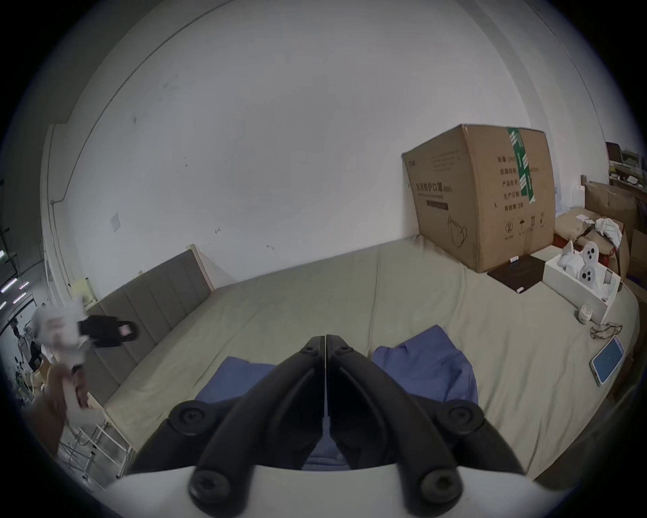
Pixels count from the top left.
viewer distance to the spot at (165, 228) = 118.8 cm.
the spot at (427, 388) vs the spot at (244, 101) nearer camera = The spot at (427, 388).
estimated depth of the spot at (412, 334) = 41.2 cm.
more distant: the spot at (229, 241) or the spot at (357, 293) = The spot at (229, 241).
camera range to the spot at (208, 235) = 118.8 cm.
